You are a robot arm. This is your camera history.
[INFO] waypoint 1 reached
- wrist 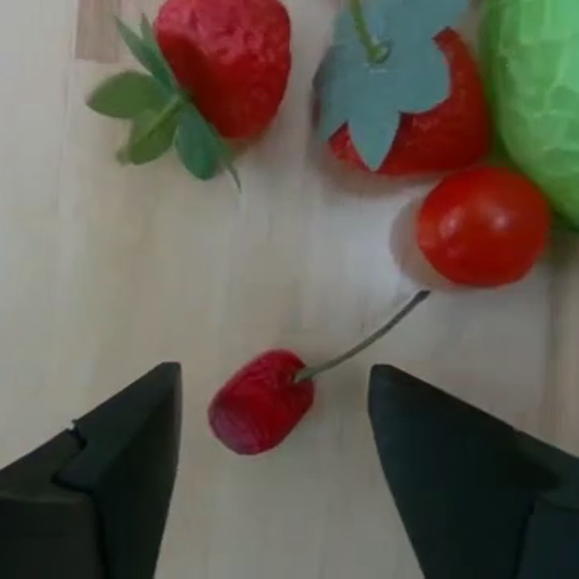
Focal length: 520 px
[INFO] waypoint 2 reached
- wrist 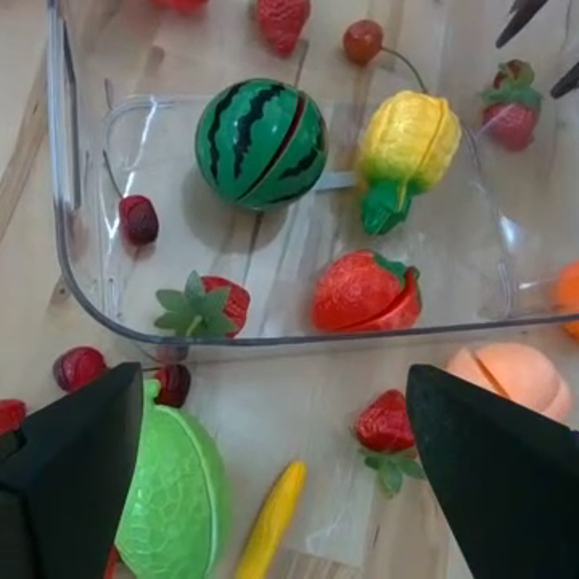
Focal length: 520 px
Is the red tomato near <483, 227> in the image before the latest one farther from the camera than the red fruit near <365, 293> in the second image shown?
no
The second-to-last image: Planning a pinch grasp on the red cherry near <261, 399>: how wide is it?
around 17mm
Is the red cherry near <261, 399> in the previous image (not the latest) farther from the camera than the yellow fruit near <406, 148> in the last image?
no
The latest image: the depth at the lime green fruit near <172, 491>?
around 196mm
